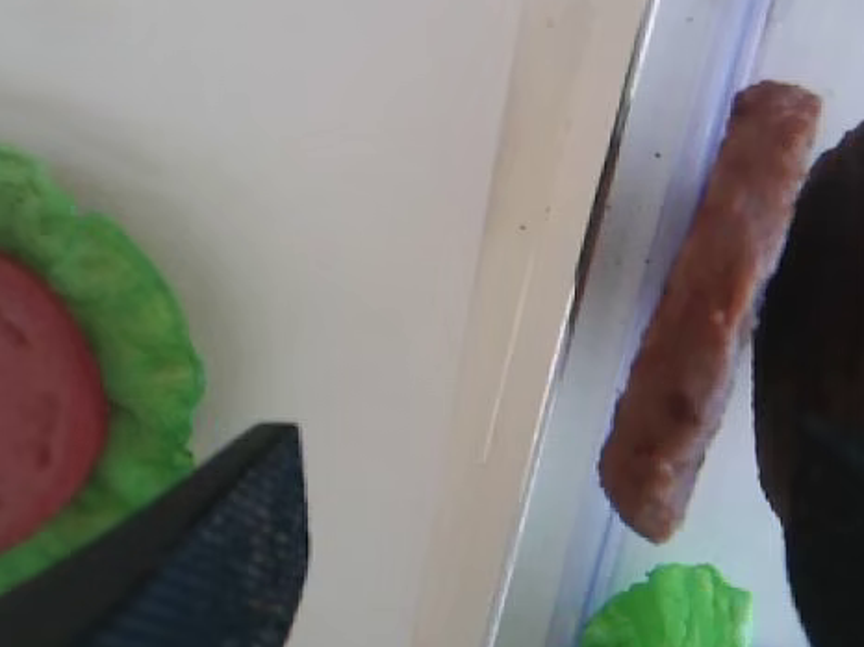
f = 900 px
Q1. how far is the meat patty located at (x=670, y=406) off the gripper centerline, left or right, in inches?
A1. 0.7 in right

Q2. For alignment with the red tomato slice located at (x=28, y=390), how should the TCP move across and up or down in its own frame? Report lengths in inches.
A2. 4.5 in left, 1.0 in down

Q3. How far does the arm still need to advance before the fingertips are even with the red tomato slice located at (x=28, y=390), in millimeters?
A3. Roughly 78 mm

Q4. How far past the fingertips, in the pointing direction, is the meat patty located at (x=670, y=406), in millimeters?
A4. Roughly 17 mm

